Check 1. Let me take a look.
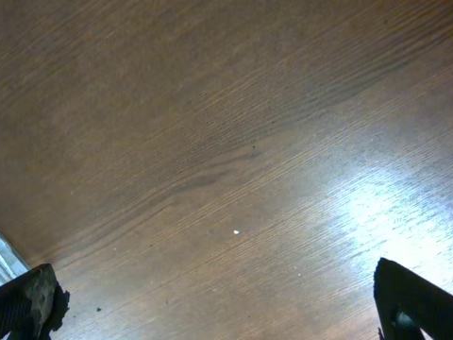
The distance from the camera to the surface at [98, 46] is 27.3 centimetres.
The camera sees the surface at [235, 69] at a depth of 28.5 centimetres.
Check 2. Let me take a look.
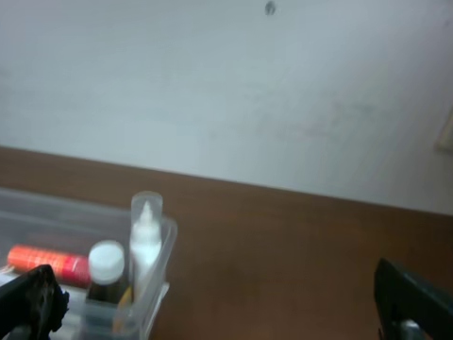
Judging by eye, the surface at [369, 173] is 62.3 centimetres from the camera.
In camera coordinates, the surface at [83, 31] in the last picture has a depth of 55.9 centimetres.
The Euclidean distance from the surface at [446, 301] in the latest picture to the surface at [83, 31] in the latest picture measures 65.4 centimetres.
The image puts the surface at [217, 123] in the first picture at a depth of 29.6 centimetres.
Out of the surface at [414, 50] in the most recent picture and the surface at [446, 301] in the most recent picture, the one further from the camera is the surface at [414, 50] in the most recent picture.
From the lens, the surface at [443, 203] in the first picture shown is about 32.8 centimetres away.
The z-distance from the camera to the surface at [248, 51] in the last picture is 55.0 centimetres.
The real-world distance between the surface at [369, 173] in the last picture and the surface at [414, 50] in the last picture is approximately 22.8 centimetres.
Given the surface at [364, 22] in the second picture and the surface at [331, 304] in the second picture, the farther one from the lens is the surface at [364, 22] in the second picture.
